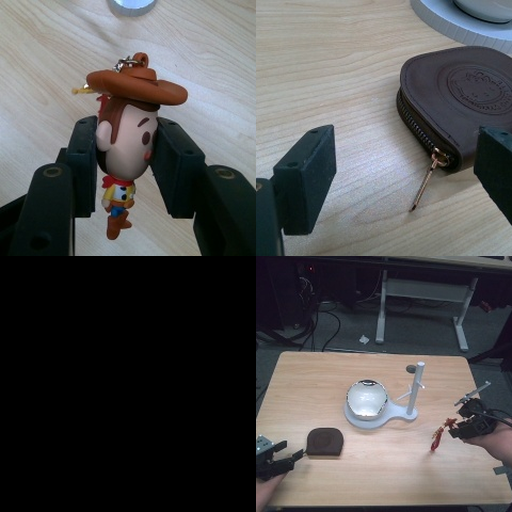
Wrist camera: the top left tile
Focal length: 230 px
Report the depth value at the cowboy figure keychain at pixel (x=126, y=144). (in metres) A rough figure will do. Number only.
0.09
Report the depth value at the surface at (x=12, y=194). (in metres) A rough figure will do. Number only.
0.24
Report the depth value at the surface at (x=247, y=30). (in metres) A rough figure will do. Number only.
0.27
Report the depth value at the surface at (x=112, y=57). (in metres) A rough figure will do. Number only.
0.26
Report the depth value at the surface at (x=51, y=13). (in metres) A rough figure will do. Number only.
0.25
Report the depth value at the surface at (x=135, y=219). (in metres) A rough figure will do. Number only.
0.25
